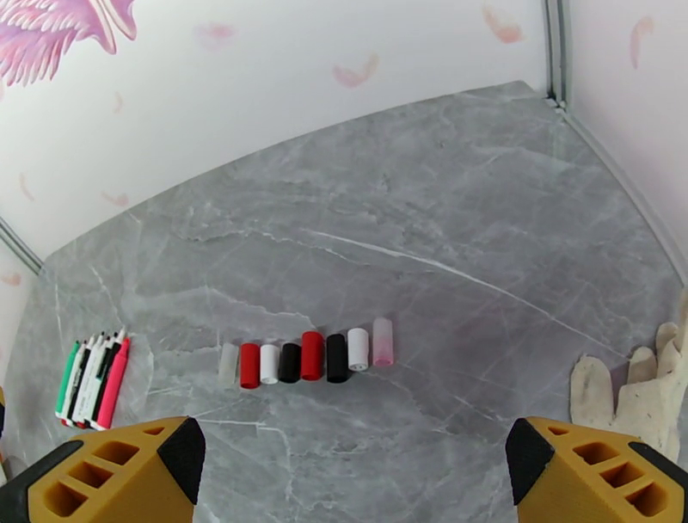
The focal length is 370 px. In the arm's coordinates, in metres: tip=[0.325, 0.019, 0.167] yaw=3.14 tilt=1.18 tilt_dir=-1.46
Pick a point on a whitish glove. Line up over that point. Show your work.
Whitish glove: at (635, 391)
Where the gripper would land: (425, 482)
Gap right in the picture ≈ 0.149 m
Gap up in the picture ≈ 0.020 m
Picture right, in the arm's axes = (cos(yaw), sin(yaw)) = (cos(3.14), sin(3.14)) = (-1.000, 0.002)
Picture up, in the arm's axes = (-sin(yaw), cos(yaw)) = (-0.002, -1.000)
Move = gap right × picture right + gap up × picture up = 0.149 × (-1.000, 0.002) + 0.020 × (-0.002, -1.000) = (-0.149, -0.020) m
New position = tip + move = (0.325, 0.019) + (-0.149, -0.020) = (0.176, -0.001) m
Distance to move = √((-0.149)² + (-0.020)²) = 0.150 m
Already lined up (within 0.02 m)? 0.150 ≥ 0.02, so no
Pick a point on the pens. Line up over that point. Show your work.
Pens: at (90, 383)
Where the gripper would land: (425, 482)
Gap right in the picture ≈ -0.380 m
Gap up in the picture ≈ 0.081 m
Picture right, in the arm's axes = (cos(yaw), sin(yaw)) = (cos(3.14), sin(3.14)) = (-1.000, 0.002)
Picture up, in the arm's axes = (-sin(yaw), cos(yaw)) = (-0.002, -1.000)
Move = gap right × picture right + gap up × picture up = -0.380 × (-1.000, 0.002) + 0.081 × (-0.002, -1.000) = (0.380, -0.082) m
New position = tip + move = (0.325, 0.019) + (0.380, -0.082) = (0.705, -0.063) m
Distance to move = √(0.380² + (-0.082)²) = 0.389 m
Already lined up (within 0.02 m)? 0.389 ≥ 0.02, so no
